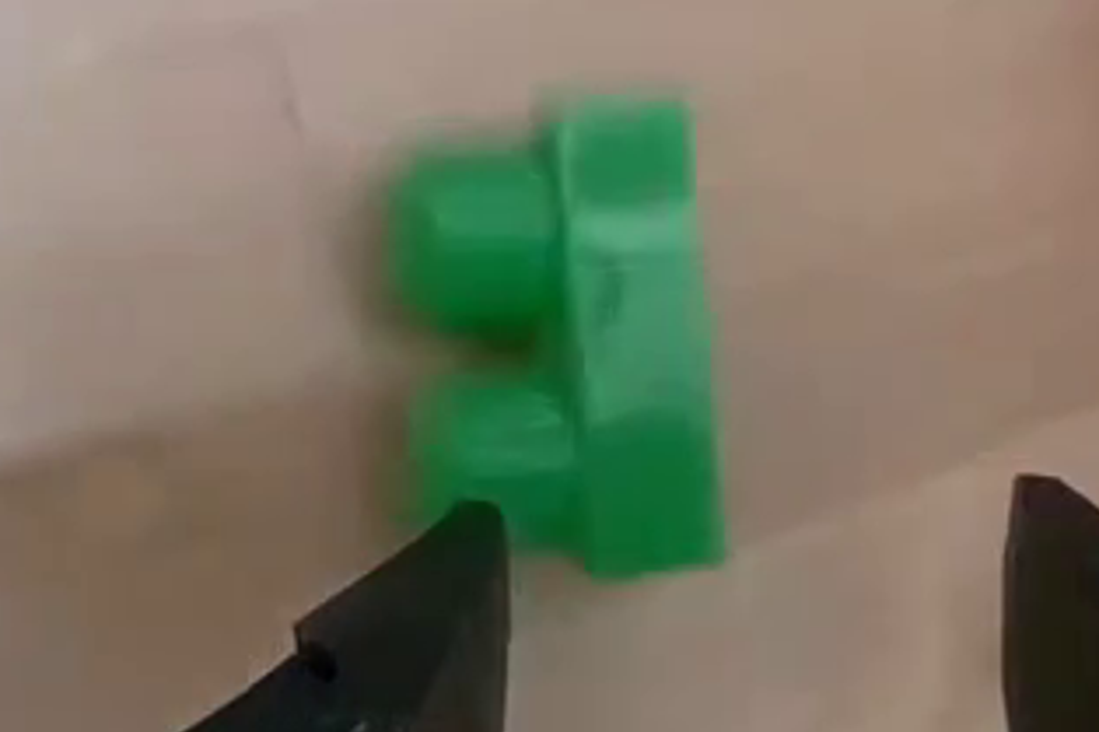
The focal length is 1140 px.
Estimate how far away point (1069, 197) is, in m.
0.232
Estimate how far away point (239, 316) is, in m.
0.171
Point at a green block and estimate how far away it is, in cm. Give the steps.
Location: (547, 222)
Edges: (535, 133), (576, 555)
Apparent size = √((576 − 535)² + (555 − 133)²) = 424 px
Real size ≈ 6.0 cm
Depth = focal length × real size / apparent size = 1140 × 6.0 / 424 = 16.1 cm
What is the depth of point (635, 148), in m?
0.159
